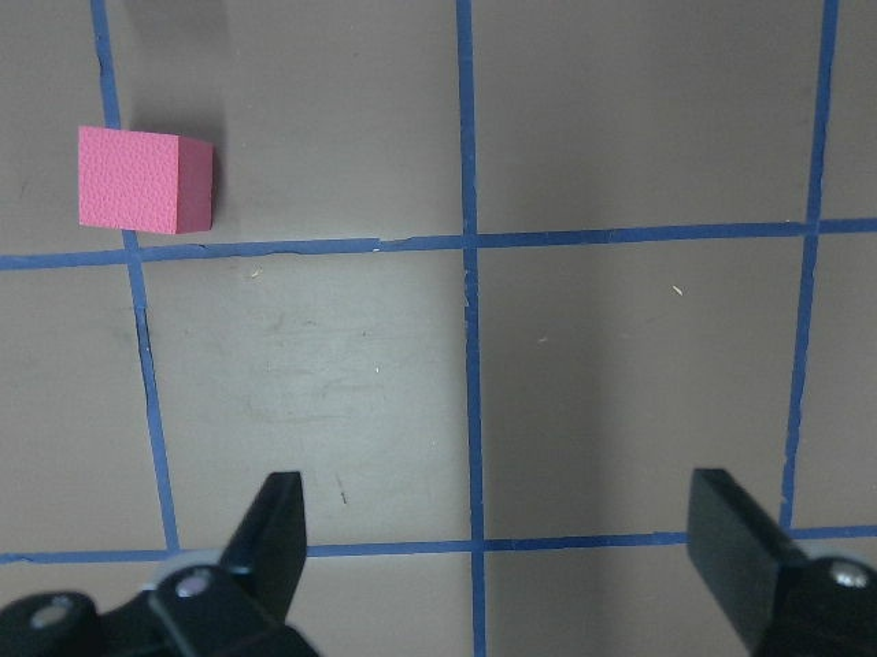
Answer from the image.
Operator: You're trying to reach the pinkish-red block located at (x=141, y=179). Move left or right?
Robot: Left.
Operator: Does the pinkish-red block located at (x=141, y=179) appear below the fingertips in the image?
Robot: No.
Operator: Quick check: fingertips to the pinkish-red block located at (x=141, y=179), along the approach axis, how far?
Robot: 24.2 cm.
